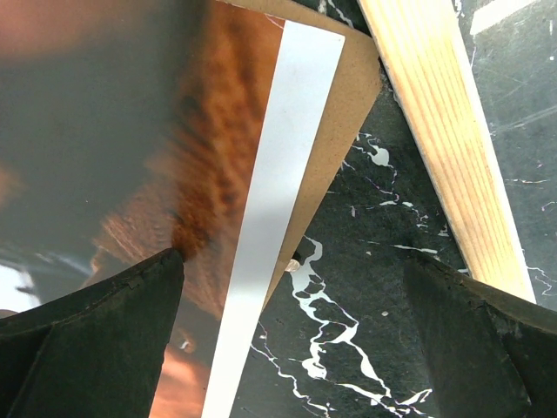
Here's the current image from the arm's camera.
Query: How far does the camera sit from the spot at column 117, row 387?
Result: Relative to the camera, the spot at column 117, row 387 sits at a depth of 9.7 centimetres.
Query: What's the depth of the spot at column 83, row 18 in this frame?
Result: The camera sees the spot at column 83, row 18 at a depth of 10.4 centimetres.
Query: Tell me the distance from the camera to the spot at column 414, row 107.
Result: The distance from the camera to the spot at column 414, row 107 is 9.2 centimetres.
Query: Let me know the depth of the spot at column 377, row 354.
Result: From where the picture was taken, the spot at column 377, row 354 is about 18.9 centimetres away.
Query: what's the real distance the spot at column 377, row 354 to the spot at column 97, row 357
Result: Between the spot at column 377, row 354 and the spot at column 97, row 357, the distance is 14.3 centimetres.
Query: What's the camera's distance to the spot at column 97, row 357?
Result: The camera is separated from the spot at column 97, row 357 by 8.8 centimetres.
